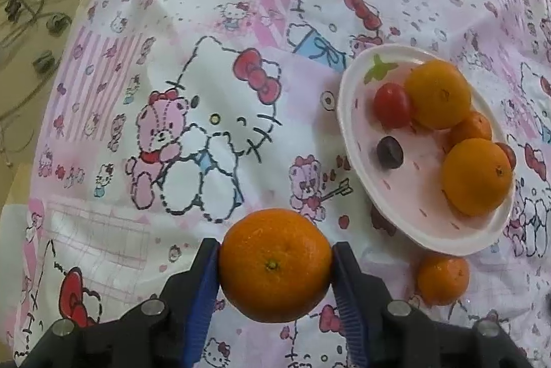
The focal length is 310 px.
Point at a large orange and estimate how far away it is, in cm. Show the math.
Location: (273, 255)
Opposite edges: (219, 265), (330, 265)
Size in the image = 330 − 219 = 111 px
Real size ≈ 4.0 cm
Depth = focal length × real size ÷ size in the image = 310 × 4.0 ÷ 111 = 11.2 cm
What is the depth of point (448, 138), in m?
0.261
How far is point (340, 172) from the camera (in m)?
0.226
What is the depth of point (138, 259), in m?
0.171
